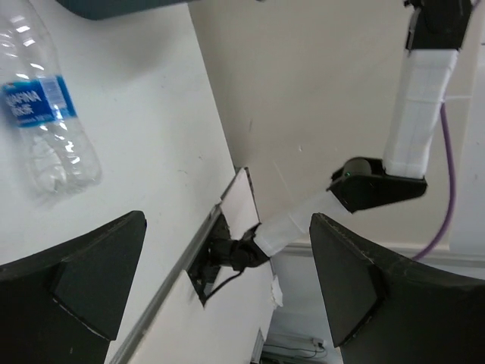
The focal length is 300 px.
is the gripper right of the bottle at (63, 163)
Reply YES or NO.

YES.

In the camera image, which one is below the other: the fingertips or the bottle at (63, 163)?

The fingertips.

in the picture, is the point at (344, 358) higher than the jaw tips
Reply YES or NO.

NO.

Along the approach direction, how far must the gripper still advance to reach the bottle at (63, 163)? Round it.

16 cm.

